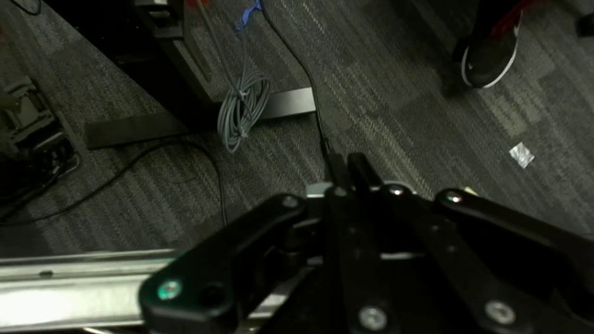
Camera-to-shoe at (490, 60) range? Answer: About 989 millimeters
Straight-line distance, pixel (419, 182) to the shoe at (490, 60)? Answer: About 407 millimeters
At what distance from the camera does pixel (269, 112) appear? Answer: About 1032 millimeters
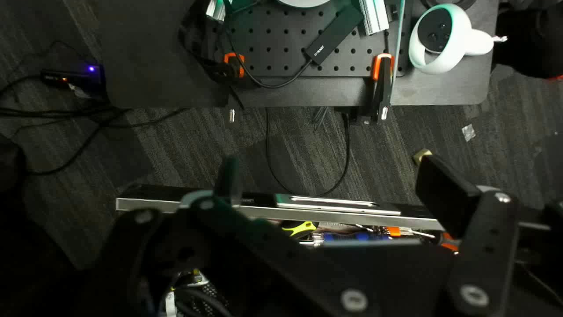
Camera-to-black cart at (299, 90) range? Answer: About 520 millimeters
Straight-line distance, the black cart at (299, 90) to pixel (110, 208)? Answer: About 1196 millimeters
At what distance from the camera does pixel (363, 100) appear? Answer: About 532 millimeters
